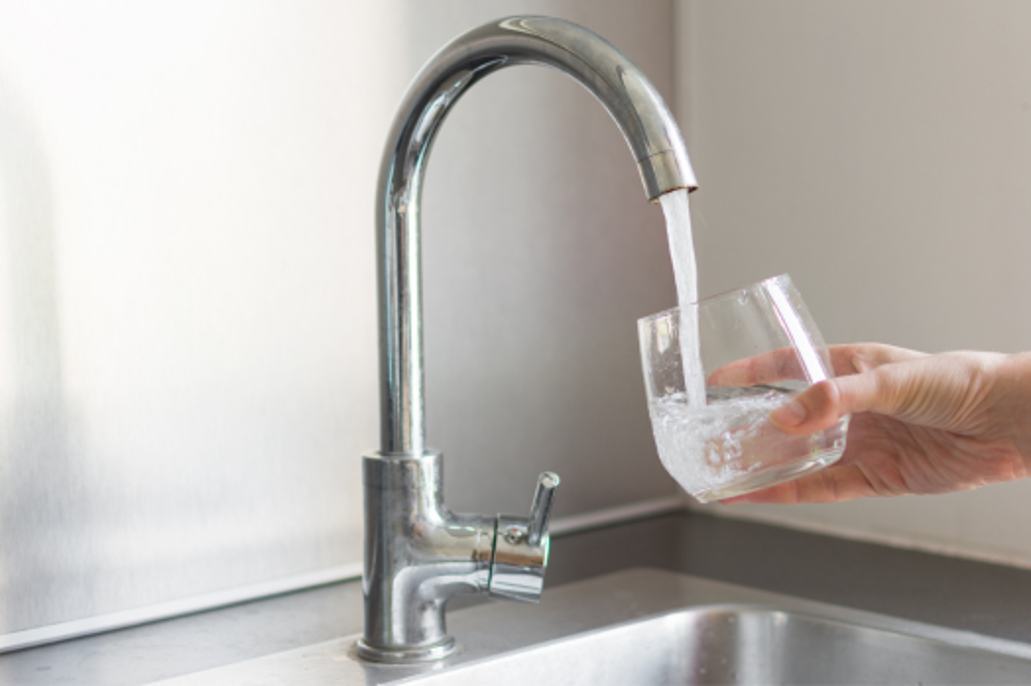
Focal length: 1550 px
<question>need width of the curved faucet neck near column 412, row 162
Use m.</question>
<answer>Approx. 0.128 m.</answer>
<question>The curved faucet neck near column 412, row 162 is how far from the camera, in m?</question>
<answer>Approx. 0.756 m.</answer>
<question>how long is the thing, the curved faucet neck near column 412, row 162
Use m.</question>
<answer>Approx. 0.224 m.</answer>
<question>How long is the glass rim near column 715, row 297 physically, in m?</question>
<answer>Approx. 0.070 m.</answer>
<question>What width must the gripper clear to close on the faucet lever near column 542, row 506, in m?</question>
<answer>Approx. 0.010 m.</answer>
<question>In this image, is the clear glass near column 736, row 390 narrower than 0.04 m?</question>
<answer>No.</answer>
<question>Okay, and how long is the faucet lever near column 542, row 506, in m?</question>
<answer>Approx. 0.036 m.</answer>
